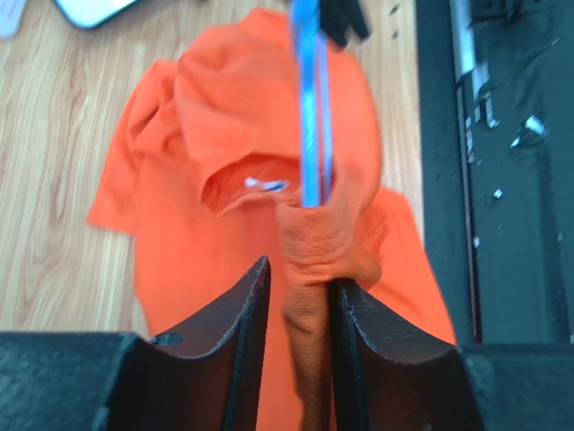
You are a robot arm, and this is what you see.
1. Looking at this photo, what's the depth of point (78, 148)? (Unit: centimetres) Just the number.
41.8
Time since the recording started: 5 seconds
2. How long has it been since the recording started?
5 seconds
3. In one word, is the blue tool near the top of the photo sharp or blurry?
Blurry
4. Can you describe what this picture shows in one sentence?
A dark gripper at the bottom of the view pinches part of a bright orange garment on a light wooden surface, while a blue gripper-like tool reaches in from the top.
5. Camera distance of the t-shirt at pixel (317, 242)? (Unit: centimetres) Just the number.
11.9
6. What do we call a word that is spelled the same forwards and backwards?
A word that reads the same in both directions is called a palindrome.
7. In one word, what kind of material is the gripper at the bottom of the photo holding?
Fabric
